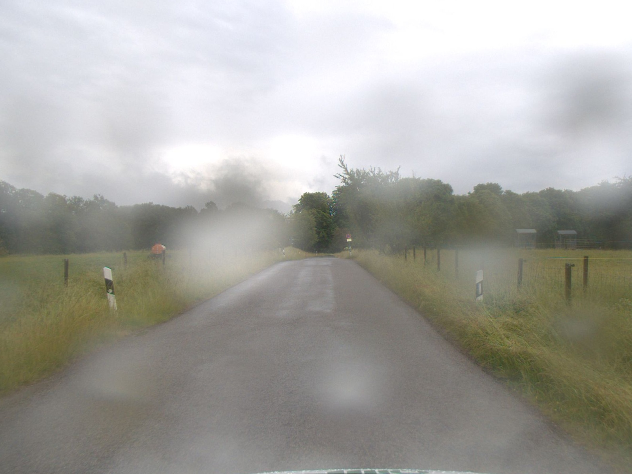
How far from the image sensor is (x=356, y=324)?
36.4ft

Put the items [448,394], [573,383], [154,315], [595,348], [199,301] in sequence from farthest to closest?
[199,301]
[154,315]
[595,348]
[448,394]
[573,383]

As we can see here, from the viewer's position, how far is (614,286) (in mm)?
16364

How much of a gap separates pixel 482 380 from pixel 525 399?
0.51 meters

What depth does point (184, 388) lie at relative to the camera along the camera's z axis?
666cm

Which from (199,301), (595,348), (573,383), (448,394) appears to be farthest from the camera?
(199,301)

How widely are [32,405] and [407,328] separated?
249 inches

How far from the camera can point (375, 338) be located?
986cm

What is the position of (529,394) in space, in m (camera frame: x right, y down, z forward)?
(2.31, 1.61, 6.79)

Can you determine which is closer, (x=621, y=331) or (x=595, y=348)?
(x=595, y=348)

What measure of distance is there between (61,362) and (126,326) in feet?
10.6

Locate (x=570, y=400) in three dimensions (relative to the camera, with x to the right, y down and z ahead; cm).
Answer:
(250, 153, 617)

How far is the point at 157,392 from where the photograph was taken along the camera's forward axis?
21.5ft

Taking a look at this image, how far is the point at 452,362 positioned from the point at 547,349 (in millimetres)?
1448

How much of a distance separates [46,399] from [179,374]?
1419mm

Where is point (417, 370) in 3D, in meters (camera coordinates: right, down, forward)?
(1.20, 1.49, 7.45)

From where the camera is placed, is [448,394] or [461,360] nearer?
[448,394]

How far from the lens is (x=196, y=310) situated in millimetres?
14353

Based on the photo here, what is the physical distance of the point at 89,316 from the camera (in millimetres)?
9396

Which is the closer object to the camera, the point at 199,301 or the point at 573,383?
the point at 573,383

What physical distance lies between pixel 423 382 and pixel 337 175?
172 ft

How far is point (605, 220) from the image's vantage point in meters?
72.1

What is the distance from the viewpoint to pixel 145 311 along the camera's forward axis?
12.7 m
